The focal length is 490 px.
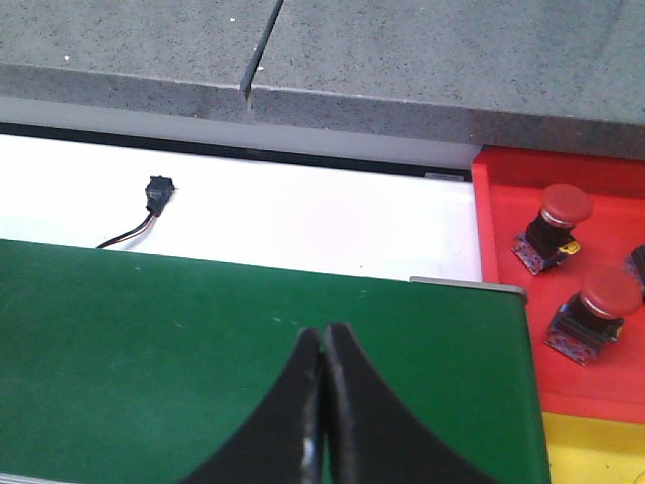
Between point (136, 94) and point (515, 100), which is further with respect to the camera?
point (136, 94)

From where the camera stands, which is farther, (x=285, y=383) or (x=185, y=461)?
(x=185, y=461)

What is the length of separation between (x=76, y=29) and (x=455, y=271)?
1.395 ft

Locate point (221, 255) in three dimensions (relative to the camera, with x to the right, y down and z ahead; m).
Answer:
(-0.086, 0.022, 0.435)

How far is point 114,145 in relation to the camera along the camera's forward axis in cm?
52.2

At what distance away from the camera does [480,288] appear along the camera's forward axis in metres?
0.34

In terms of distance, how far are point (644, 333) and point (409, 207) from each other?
21.3 cm

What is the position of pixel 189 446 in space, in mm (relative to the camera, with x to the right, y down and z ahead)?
(-70, 117, 272)

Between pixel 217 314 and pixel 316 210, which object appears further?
pixel 316 210

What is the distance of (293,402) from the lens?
0.08 metres

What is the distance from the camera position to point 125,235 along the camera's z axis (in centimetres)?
43.4

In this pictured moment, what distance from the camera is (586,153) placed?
0.44 m

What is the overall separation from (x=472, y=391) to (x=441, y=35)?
13.71 inches

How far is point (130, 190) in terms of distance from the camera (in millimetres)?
482

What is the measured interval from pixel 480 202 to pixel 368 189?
10.7 cm

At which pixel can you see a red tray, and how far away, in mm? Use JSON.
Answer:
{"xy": [504, 216], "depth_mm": 465}

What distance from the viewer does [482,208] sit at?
433 mm

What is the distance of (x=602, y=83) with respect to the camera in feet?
1.45

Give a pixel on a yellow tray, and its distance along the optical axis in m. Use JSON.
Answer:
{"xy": [595, 448], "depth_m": 0.333}
